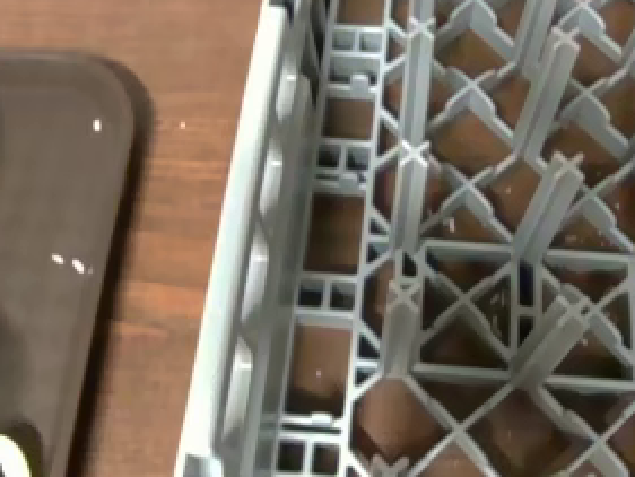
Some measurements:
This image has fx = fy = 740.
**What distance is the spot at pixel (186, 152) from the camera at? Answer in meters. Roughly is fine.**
0.36

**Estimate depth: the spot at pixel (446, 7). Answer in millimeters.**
377

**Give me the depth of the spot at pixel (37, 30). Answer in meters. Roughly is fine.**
0.40

